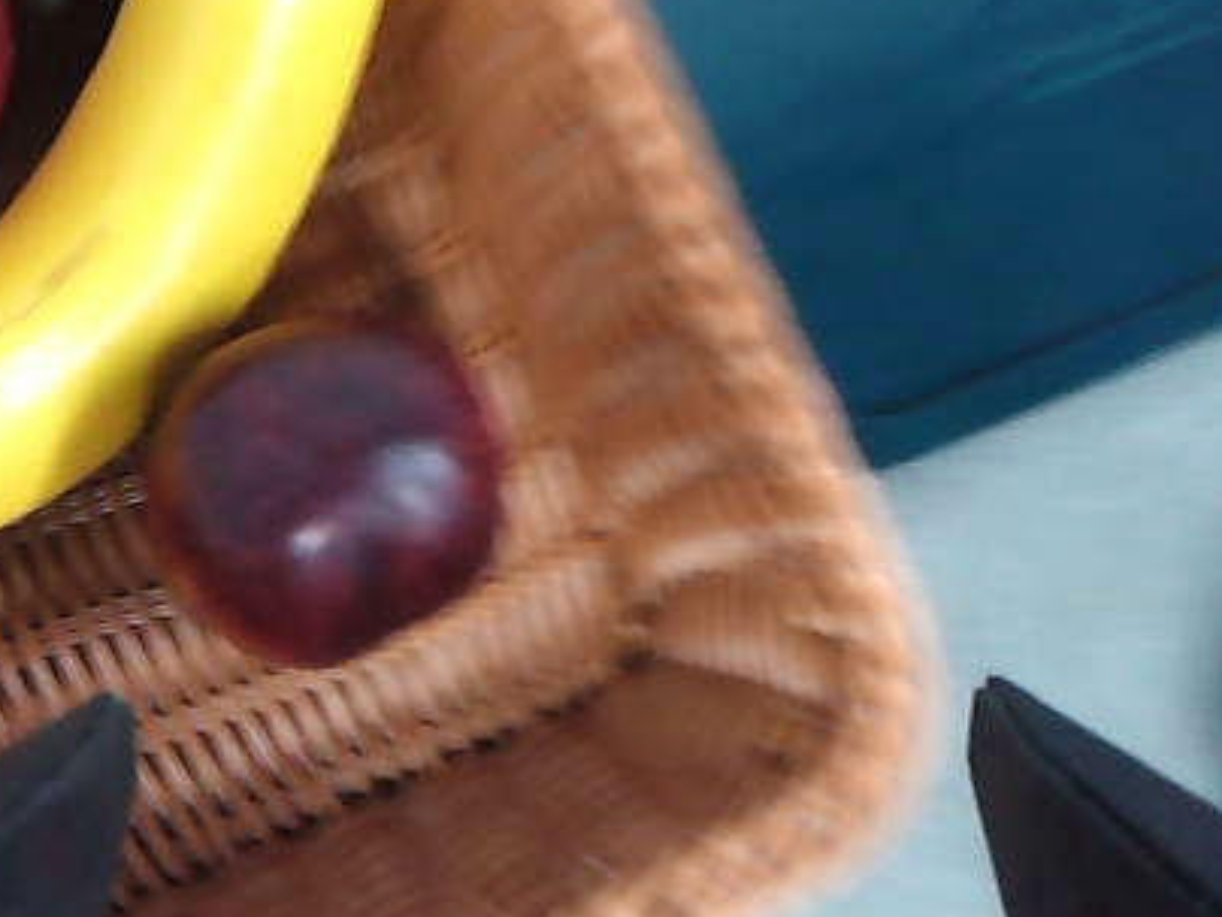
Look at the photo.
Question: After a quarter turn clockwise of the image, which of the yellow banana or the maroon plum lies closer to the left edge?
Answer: The maroon plum.

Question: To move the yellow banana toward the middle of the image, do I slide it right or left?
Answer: Right.

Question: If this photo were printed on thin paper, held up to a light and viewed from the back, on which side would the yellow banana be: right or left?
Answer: Right.

